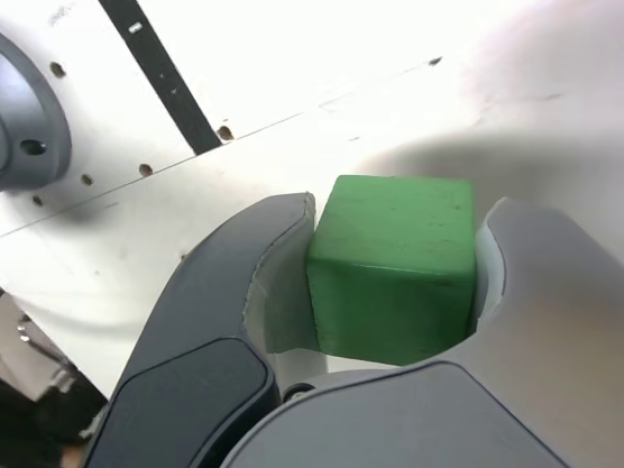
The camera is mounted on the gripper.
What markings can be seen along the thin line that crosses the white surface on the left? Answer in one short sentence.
There are small, dark brownish holes near the line.
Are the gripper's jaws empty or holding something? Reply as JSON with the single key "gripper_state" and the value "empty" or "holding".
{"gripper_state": "holding"}
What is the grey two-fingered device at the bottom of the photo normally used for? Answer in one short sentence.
It is normally used for gripping and holding objects.
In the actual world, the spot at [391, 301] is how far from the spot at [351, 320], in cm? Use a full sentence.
The distance from the spot at [391, 301] to the spot at [351, 320] is 1.4 centimeters.
